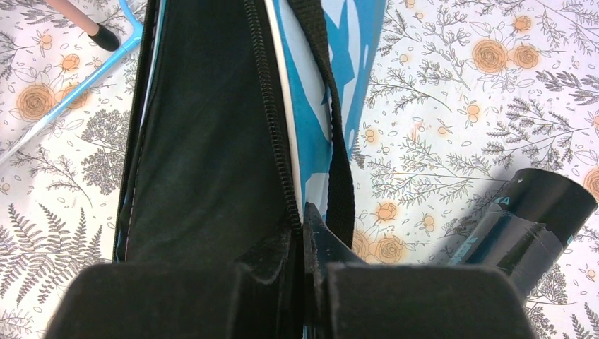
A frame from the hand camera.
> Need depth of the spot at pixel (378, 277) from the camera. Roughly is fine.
3 cm
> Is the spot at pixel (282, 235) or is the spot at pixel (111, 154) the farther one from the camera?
the spot at pixel (111, 154)
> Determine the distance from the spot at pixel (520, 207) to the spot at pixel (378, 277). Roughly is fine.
30 cm
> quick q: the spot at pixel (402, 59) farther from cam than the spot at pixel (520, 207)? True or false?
true
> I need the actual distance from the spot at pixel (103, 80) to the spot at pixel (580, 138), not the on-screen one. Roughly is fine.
52 cm
